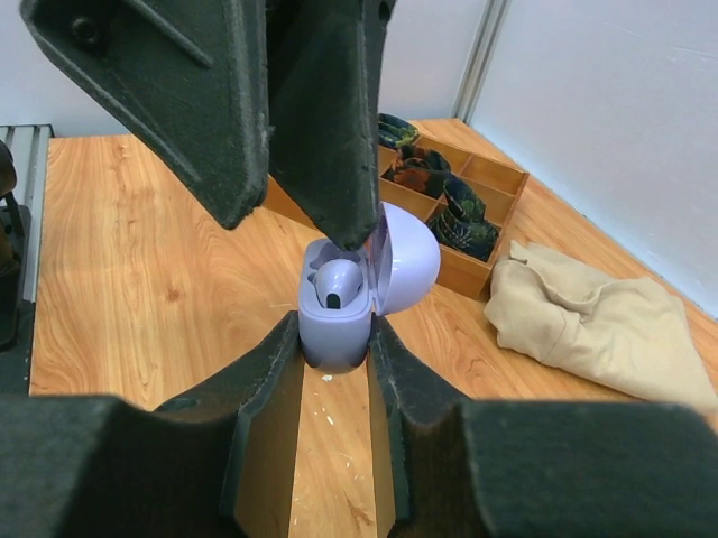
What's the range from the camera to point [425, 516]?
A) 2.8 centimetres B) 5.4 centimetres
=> B
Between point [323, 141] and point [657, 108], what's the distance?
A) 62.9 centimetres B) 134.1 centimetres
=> A
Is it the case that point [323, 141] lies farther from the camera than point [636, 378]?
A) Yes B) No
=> B
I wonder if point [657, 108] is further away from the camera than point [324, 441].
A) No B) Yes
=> B
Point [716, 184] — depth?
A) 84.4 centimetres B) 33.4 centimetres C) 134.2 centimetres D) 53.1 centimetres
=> D
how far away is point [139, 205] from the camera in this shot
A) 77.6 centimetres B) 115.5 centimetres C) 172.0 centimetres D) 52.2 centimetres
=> D
